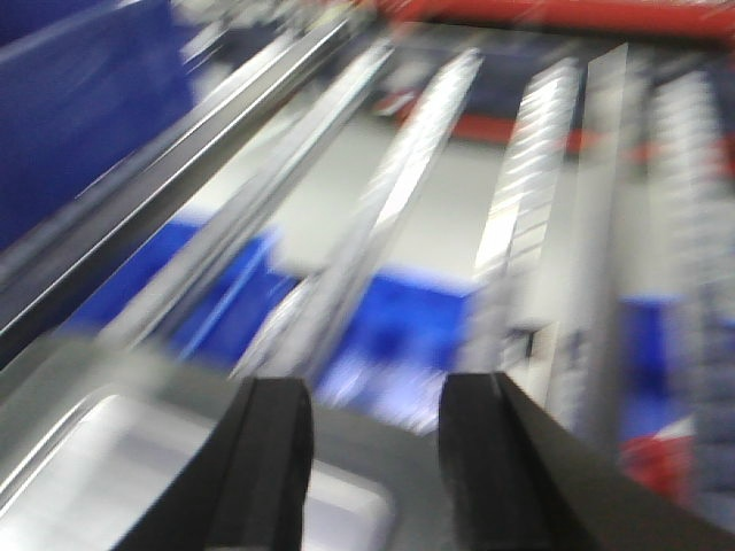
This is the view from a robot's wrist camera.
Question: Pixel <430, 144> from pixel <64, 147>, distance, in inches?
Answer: 16.9 inches

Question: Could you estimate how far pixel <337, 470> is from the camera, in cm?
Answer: 37.3 centimeters

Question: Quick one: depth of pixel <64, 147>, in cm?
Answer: 63.2 centimeters

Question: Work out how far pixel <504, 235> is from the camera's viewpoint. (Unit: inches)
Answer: 22.9 inches

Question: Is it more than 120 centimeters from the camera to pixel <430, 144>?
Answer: no

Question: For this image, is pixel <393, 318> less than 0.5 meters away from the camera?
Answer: no

